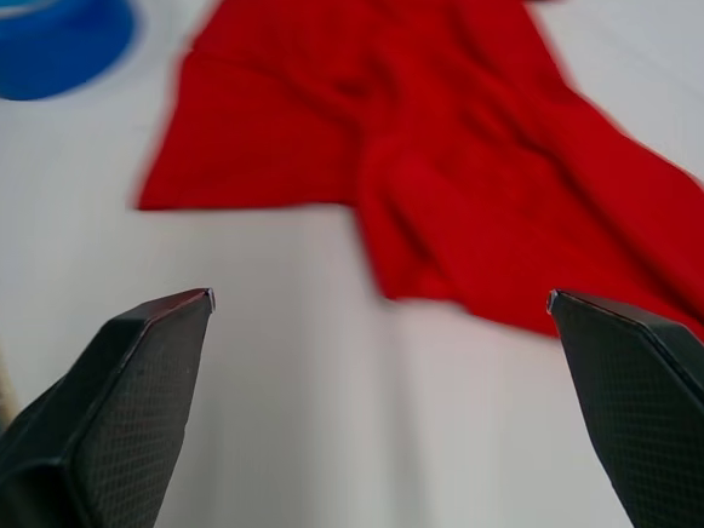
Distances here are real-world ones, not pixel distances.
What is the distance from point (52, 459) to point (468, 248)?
0.195 m

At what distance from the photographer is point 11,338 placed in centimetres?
21.9

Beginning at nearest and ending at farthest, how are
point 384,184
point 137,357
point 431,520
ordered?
point 137,357, point 431,520, point 384,184

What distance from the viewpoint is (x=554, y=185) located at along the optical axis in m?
0.245

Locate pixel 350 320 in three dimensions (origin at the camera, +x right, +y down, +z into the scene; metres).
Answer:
(-0.001, 0.025, 0.215)

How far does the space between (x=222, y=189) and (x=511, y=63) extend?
18.9 centimetres

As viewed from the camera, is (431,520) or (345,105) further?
(345,105)

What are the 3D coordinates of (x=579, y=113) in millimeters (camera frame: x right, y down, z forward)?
(129, -85, 263)

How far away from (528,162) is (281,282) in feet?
0.477

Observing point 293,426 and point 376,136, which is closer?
point 293,426

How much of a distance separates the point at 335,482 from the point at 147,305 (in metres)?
0.131

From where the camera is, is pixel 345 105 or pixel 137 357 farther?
pixel 345 105

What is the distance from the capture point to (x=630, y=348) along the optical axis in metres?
0.073

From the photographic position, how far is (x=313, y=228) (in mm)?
239

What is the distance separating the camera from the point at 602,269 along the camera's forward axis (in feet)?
0.733

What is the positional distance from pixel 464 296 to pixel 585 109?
14.0cm

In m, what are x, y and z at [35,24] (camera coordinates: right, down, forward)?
(-0.176, -0.134, 0.261)

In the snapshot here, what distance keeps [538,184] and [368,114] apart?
0.101 m

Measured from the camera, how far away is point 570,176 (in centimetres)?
24.7

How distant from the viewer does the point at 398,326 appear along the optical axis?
0.213 m

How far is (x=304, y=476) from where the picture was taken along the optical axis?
0.606 ft

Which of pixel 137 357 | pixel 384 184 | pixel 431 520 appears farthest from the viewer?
pixel 384 184

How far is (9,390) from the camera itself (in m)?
0.208
